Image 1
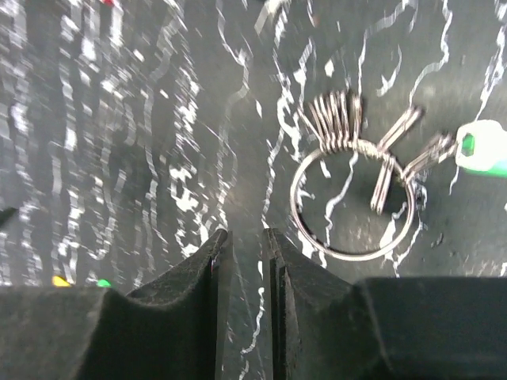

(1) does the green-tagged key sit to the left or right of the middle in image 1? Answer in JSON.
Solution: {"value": "right"}
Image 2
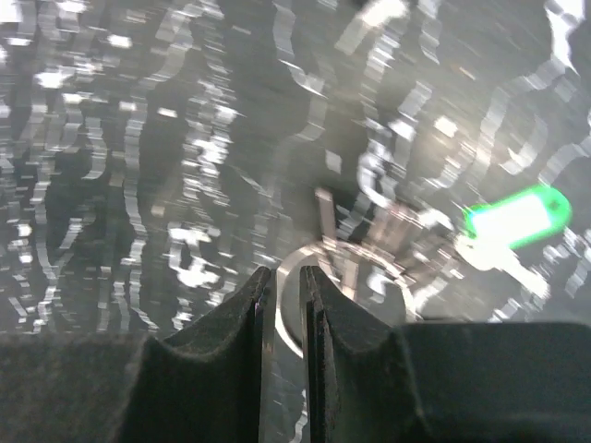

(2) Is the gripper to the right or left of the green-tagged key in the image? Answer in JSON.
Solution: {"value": "left"}
